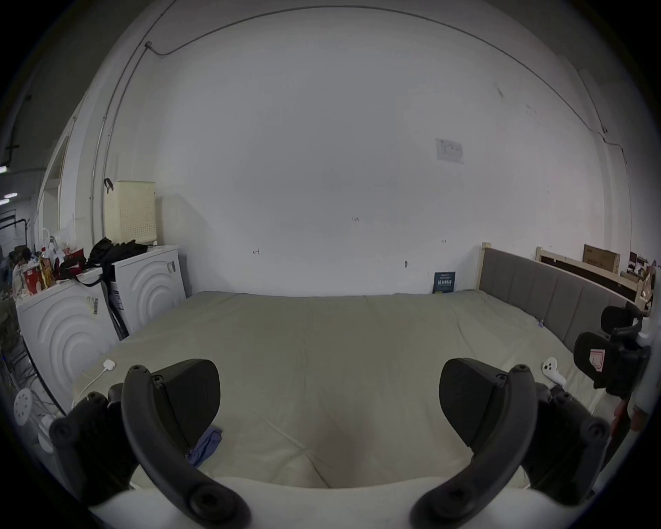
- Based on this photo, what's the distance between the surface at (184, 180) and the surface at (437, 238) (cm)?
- 191.7 centimetres.
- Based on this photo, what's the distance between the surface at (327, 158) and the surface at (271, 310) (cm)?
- 96.1 centimetres.
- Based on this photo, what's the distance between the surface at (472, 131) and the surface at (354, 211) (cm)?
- 115.9 centimetres.
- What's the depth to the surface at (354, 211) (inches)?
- 46.3 inches.
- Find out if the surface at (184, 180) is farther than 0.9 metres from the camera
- Yes.
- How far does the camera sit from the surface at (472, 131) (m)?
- 0.981 metres.
